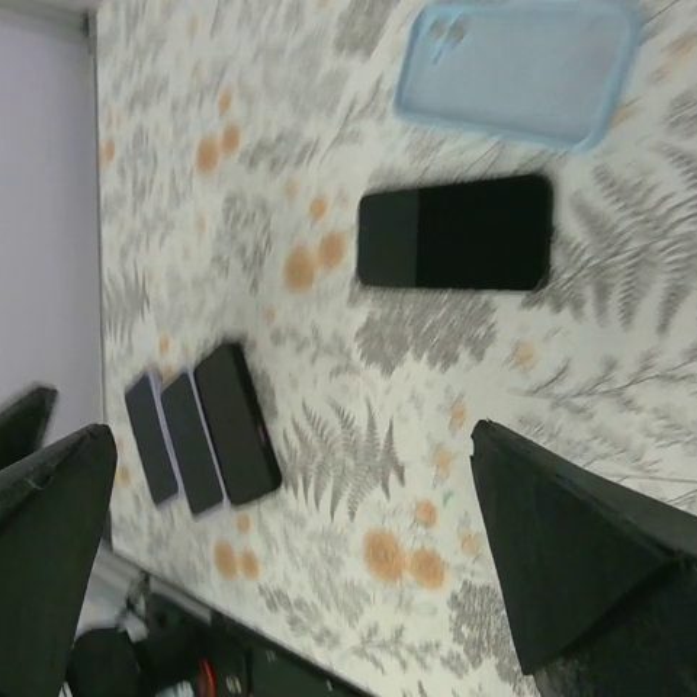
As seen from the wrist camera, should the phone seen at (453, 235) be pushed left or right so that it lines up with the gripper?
left

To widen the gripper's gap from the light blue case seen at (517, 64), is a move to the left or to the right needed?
left

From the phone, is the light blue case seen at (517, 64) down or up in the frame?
up

